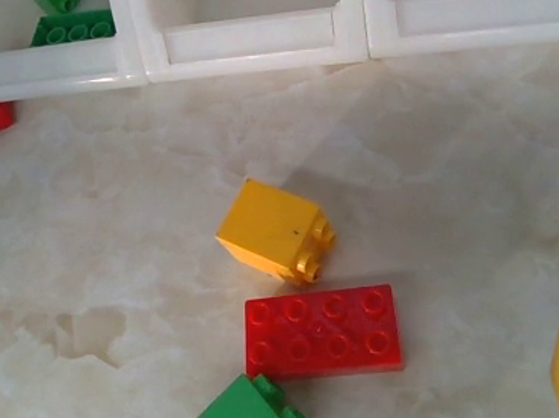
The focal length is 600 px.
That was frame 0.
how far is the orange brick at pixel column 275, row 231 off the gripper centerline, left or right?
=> Right by 0.3cm.
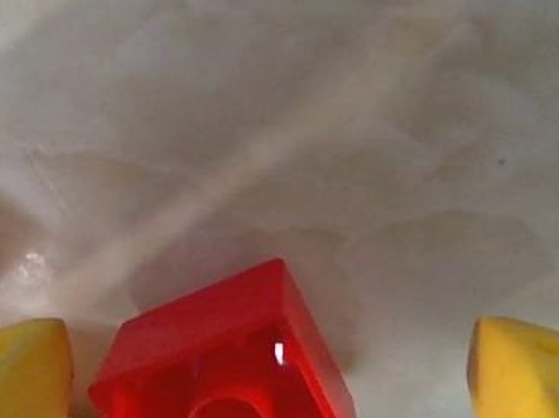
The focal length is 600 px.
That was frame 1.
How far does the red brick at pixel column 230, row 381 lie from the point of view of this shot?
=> 8.9cm.
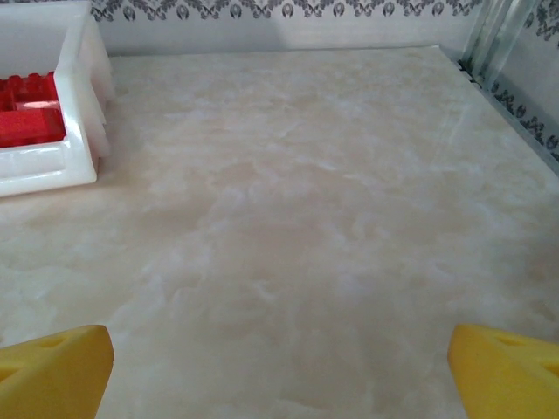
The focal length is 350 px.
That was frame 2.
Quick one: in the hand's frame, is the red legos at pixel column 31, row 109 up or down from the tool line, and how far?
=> Up by 3.5cm.
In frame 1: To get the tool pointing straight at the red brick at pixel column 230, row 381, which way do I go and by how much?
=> Left by 0.6cm, down by 0.1cm.
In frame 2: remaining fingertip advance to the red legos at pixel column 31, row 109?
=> 17.6cm.
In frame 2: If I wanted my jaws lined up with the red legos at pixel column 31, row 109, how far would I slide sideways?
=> Left by 17.3cm.
